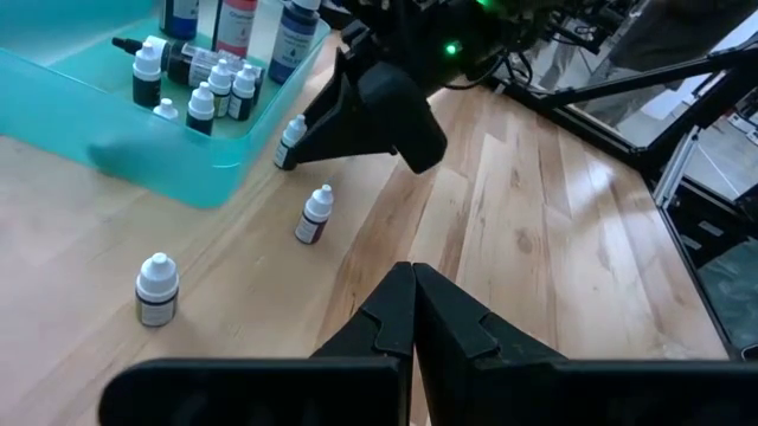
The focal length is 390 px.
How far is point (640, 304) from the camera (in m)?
0.408
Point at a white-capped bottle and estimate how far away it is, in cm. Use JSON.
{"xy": [219, 78], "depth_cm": 31.3}
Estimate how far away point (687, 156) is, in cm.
65.5
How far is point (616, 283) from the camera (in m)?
0.418
